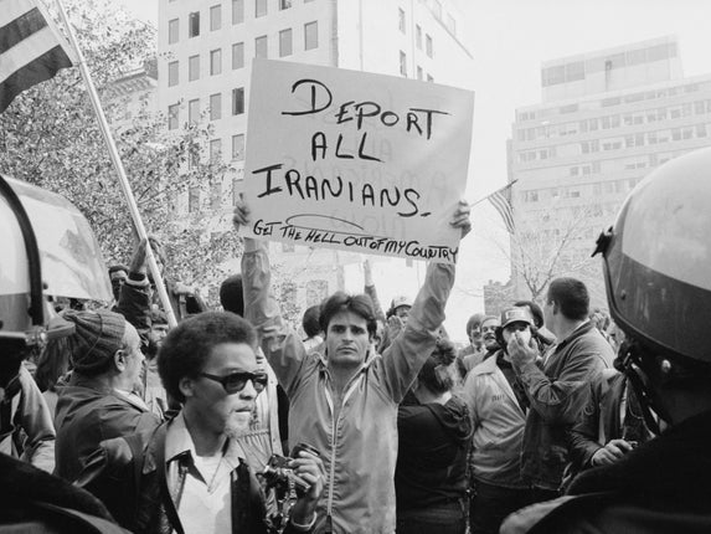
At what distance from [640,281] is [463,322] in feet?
195

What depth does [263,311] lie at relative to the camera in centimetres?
384

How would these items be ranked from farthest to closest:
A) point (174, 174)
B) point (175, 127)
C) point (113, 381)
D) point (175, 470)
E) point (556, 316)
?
point (175, 127) → point (174, 174) → point (556, 316) → point (113, 381) → point (175, 470)

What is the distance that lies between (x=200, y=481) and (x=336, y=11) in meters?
48.2

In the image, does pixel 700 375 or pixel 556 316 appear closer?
pixel 700 375

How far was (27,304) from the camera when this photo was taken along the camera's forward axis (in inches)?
62.5

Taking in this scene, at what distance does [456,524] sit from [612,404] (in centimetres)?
134

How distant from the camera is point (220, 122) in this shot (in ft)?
169

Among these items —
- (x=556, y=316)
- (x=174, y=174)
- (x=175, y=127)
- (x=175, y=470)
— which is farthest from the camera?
(x=175, y=127)

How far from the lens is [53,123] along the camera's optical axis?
46.3 ft

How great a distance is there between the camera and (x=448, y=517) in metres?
4.57

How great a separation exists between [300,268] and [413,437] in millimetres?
39652

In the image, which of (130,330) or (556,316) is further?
(556,316)

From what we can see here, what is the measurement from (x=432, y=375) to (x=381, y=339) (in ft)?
8.35

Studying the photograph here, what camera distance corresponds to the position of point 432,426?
4.66 metres

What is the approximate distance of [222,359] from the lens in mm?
2744

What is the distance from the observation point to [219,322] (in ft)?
9.24

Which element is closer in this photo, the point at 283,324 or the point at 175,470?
the point at 175,470

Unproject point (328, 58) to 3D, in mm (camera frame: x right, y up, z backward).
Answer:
(-1736, 13175, -47690)

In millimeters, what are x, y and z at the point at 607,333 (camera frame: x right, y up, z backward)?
(3228, -851, -9742)

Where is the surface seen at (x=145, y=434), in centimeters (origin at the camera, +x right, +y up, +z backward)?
(-76, -60, -270)

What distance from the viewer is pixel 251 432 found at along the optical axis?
3635mm

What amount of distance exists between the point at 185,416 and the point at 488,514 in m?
3.28
